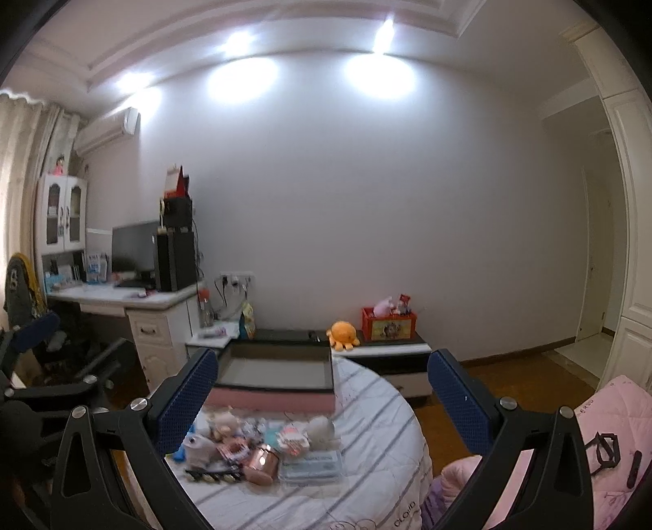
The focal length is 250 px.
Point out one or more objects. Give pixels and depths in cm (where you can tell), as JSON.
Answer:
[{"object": "low cabinet", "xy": [387, 351], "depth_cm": 137.3}, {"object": "red box", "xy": [389, 324], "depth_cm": 149.4}, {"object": "striped cloth", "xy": [379, 440], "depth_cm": 35.5}, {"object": "clear case", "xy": [313, 465]}, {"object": "orange plush", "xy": [344, 334], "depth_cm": 141.4}, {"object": "copper cup", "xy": [263, 463], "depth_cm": 27.6}]

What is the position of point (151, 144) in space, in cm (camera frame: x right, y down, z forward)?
(-138.8, -110.6, 149.7)

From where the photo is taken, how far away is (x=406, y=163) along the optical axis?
5.063 feet

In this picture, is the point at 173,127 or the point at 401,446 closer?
the point at 401,446

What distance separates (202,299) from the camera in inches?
60.84

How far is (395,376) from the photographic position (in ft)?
4.388

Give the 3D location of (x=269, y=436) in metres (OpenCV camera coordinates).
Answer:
(-0.081, 0.249, 0.338)

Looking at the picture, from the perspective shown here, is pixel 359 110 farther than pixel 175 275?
Yes

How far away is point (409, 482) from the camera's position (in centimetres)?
25.8

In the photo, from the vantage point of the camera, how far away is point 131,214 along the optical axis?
1.586 meters

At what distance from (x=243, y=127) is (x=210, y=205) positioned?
61.1 cm

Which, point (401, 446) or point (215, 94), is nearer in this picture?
point (401, 446)

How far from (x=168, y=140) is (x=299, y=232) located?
4.389ft

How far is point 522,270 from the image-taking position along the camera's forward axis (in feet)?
5.445

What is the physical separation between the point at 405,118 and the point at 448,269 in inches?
45.52

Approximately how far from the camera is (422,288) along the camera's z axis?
168.1 cm

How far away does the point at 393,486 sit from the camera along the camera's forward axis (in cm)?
25.4

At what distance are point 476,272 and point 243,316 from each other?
170.7 centimetres
